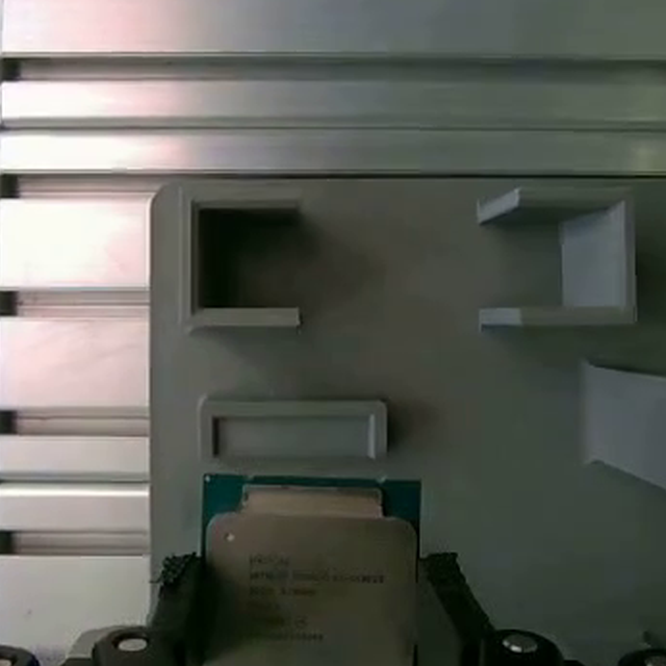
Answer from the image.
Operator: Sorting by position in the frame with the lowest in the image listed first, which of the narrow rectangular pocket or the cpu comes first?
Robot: The cpu.
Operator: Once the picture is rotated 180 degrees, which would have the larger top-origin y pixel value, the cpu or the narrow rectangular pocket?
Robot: The narrow rectangular pocket.
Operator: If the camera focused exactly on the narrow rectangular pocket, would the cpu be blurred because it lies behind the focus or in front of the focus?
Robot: In front of the focus.
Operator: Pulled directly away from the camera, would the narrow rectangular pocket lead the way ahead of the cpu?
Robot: Yes.
